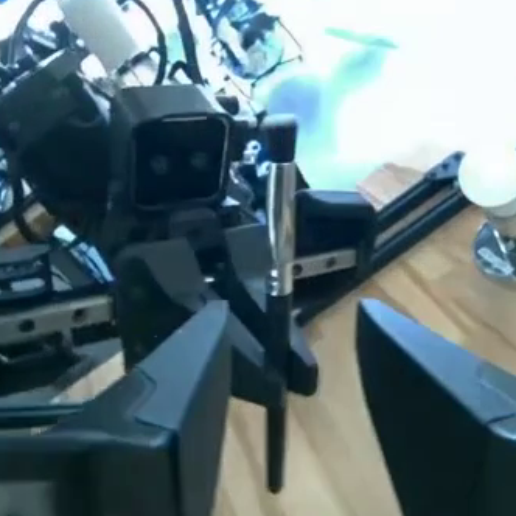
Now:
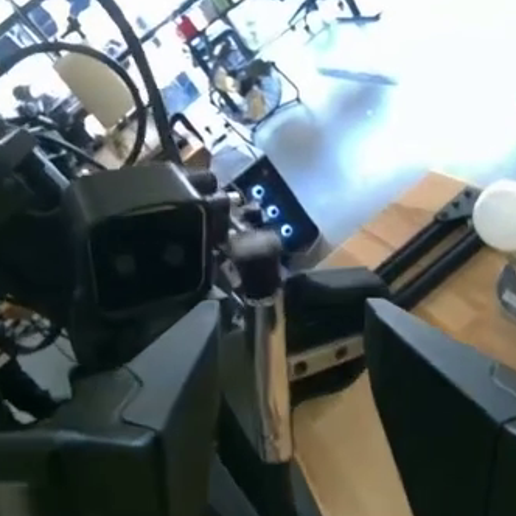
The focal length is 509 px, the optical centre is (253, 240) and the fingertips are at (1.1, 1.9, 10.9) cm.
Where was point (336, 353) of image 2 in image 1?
[330, 265]
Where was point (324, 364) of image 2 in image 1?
[316, 270]
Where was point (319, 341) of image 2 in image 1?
[315, 250]
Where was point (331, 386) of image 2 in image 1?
[323, 297]
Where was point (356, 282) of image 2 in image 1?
[351, 200]
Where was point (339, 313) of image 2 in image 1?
[334, 228]
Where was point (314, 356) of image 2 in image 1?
[309, 261]
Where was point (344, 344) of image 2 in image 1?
[337, 258]
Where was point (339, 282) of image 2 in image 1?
[336, 199]
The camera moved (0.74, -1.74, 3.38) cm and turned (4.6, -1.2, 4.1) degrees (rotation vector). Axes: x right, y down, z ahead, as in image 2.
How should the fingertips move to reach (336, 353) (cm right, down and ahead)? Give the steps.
Match in image 1: (330, 265)
Lens distortion: small
Without the rotation = (330, 265) rotated by (-4.6, 1.2, -4.1) degrees = (345, 300)
Parallax in y = 300 - 353 = -53 px
Pixels from centre = 300 - 240 = 60 px
Depth = (focal length * move down - pixels from centre * move ahead) / parallax = (509 * (-1.74) - 60 * 3.38) / (-53) = (-885.66 - 202.8) / (-53) = -1088.46 / (-53) = 20.5 cm
Right of the camera = (x - centre x) * depth / focal length = (336 - 253) * 20.5 / 509 = 3.3 cm
Down from the camera = (y - centre y) * depth / focal length = (353 - 240) * 20.5 / 509 = 4.6 cm
From the fingertips = (right, down, depth) - fingertips = (3.3, 4.6, 20.5) - (1.1, 1.9, 10.9) = (2.2, 2.7, 9.6) cm
Between the fingers? no
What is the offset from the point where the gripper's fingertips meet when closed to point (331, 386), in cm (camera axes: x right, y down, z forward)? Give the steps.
Match in image 1: (323, 297)
Lens distortion: small
Without the rotation = (323, 297) rotated by (-4.6, 1.2, -4.1) degrees = (340, 333)
Parallax in y = 333 - 386 = -53 px
Pixels from centre = 333 - 240 = 93 px
Depth = (focal length * move down - pixels from centre * move ahead) / parallax = (509 * (-1.74) - 93 * 3.38) / (-53) = (-885.66 - 314.34) / (-53) = -1200 / (-53) = 22.6 cm
Right of the camera = (x - centre x) * depth / focal length = (331 - 253) * 22.6 / 509 = 3.5 cm
Down from the camera = (y - centre y) * depth / focal length = (386 - 240) * 22.6 / 509 = 6.5 cm
From the fingertips = (right, down, depth) - fingertips = (3.5, 6.5, 22.6) - (1.1, 1.9, 10.9) = (2.4, 4.6, 11.7) cm
Between the fingers? no
